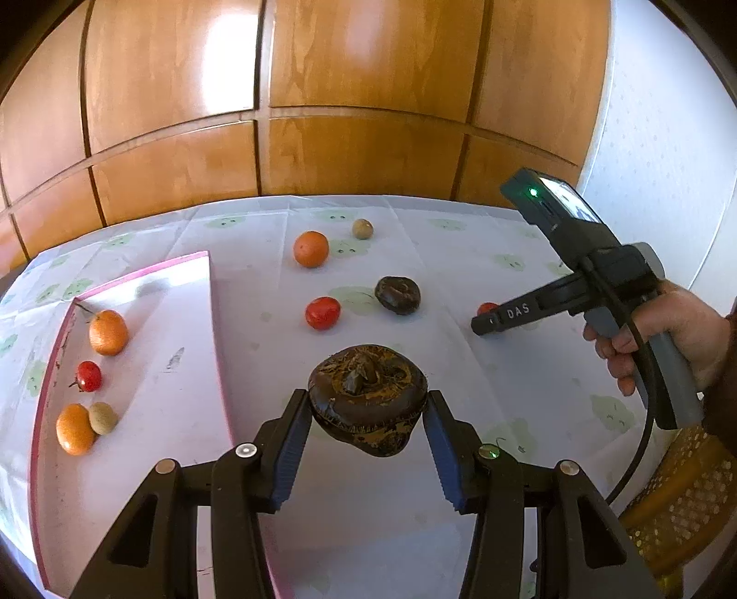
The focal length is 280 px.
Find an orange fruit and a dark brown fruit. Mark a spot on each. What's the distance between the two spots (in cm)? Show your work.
Orange fruit: pixel (311, 248), depth: about 28.1 cm
Dark brown fruit: pixel (367, 394), depth: about 9.9 cm
Gap across the image: about 11.6 cm
Depth gap = 28.1 - 9.9 = 18.2 cm
Distance = sqrt(gap across the image^2 + depth gap^2) = sqrt(11.6^2 + 18.2^2) = 21.6 cm
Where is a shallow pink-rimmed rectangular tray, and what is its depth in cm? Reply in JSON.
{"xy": [162, 385], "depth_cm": 16.8}
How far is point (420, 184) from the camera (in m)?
0.50
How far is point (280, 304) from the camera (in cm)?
25.2
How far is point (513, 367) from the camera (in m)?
0.23
